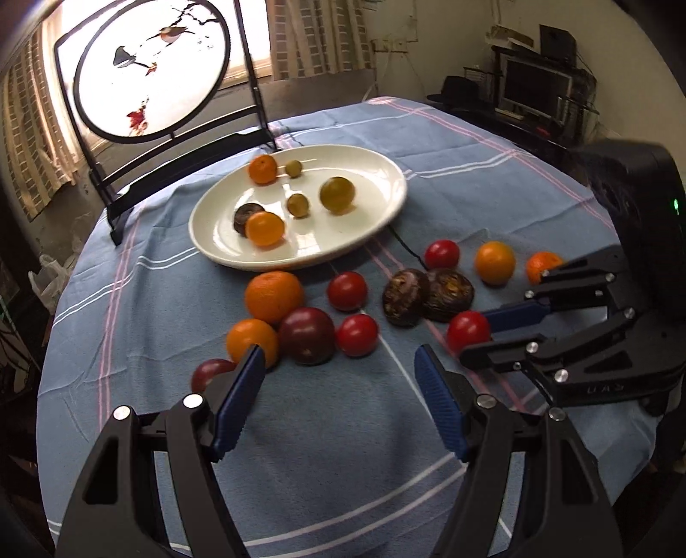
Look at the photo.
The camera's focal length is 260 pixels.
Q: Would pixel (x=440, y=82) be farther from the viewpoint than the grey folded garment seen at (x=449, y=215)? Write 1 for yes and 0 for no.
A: Grey folded garment not found
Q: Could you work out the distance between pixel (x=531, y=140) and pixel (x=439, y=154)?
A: About 76.8cm
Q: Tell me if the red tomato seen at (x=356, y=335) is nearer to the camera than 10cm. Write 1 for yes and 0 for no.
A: 0
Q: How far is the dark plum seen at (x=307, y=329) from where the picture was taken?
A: About 16.6cm
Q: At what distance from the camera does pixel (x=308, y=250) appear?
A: About 24.9cm
